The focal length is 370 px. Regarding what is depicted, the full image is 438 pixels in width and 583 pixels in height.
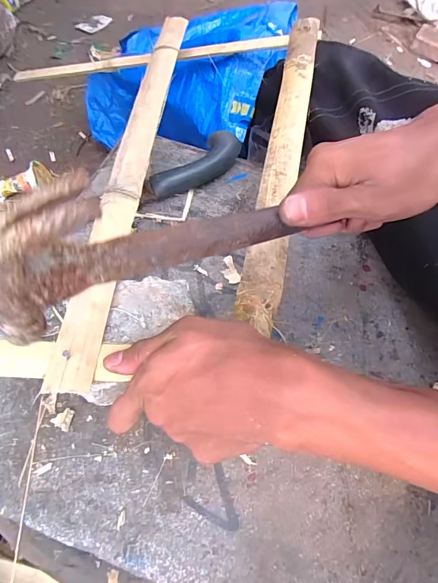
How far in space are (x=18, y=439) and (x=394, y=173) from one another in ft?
1.189

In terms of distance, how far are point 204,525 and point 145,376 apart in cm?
15.3

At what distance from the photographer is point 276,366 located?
0.679ft

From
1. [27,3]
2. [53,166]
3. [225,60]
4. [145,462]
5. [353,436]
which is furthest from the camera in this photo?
[27,3]

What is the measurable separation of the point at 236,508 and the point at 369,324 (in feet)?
0.727

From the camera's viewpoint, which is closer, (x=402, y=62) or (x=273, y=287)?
(x=273, y=287)

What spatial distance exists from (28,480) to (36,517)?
2.9cm

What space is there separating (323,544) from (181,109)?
2.011ft

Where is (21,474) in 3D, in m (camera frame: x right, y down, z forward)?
(-0.165, 0.153, 0.316)

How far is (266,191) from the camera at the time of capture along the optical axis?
350 mm

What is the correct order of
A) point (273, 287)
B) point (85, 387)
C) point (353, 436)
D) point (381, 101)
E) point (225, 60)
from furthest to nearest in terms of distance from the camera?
point (225, 60) → point (381, 101) → point (273, 287) → point (85, 387) → point (353, 436)

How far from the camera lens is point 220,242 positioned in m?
0.212

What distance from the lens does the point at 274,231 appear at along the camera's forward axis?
0.766 feet

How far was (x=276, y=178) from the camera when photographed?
356 mm

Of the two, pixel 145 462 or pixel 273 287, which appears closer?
pixel 273 287

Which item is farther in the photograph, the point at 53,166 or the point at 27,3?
the point at 27,3

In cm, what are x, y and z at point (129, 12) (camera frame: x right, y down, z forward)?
(-25.5, -79.9, 105.2)

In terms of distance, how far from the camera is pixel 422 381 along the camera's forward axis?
0.369m

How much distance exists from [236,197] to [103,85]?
0.471 m

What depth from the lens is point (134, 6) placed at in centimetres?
109.1

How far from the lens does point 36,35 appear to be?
99.9cm

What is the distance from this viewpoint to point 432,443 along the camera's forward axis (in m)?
0.181

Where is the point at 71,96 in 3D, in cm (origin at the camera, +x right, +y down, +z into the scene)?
(-36.5, -48.3, 91.6)
